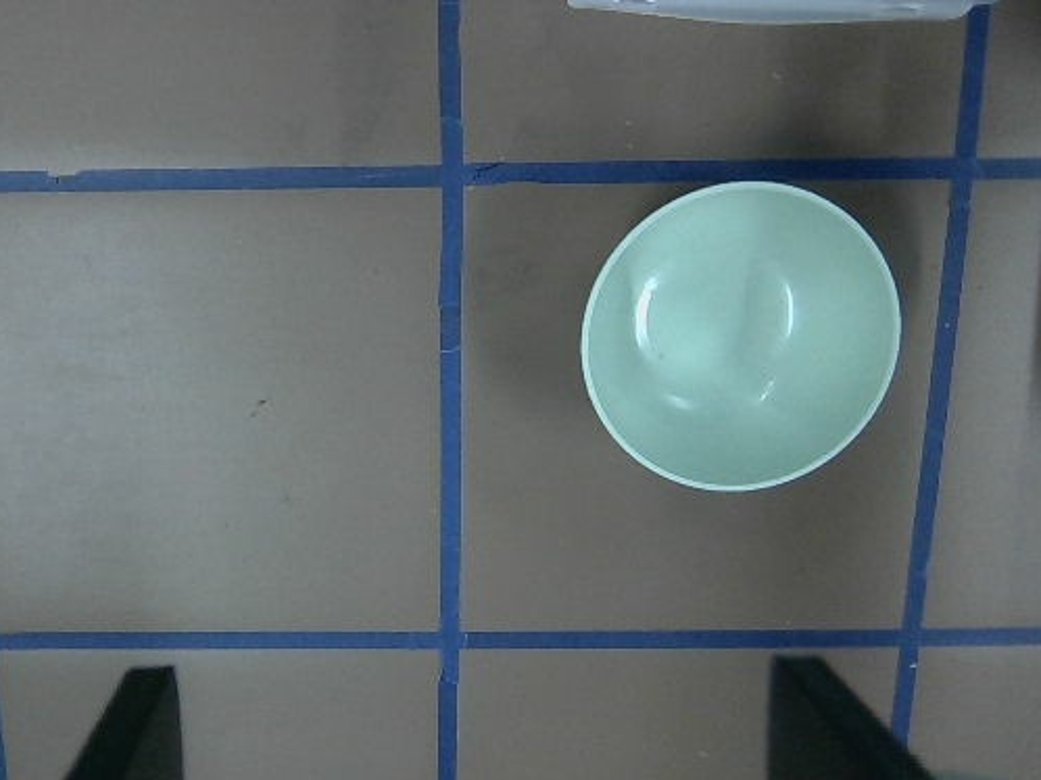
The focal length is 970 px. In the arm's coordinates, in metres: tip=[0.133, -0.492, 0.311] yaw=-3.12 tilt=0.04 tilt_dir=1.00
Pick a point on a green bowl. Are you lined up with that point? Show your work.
Green bowl: pixel (741, 324)
Where the gripper would land: (436, 360)
Gap right in the image: about 0.143 m
Gap up in the image: about 0.015 m
Image right, in the arm's axes = (cos(yaw), sin(yaw)) = (cos(-3.12), sin(-3.12)) = (-1.000, -0.022)
Image up, in the arm's axes = (-sin(yaw), cos(yaw)) = (0.022, -1.000)
Move = gap right * image right + gap up * image up = 0.143 * (-1.000, -0.022) + 0.015 * (0.022, -1.000) = (-0.143, -0.018) m
Target = tip + move = (0.133, -0.492) + (-0.143, -0.018) = (-0.010, -0.510) m
Distance to move = sqrt((-0.143)^2 + (-0.018)^2) = 0.144 m
Lined up (within 0.02 m)? 0.144 >= 0.02, so no
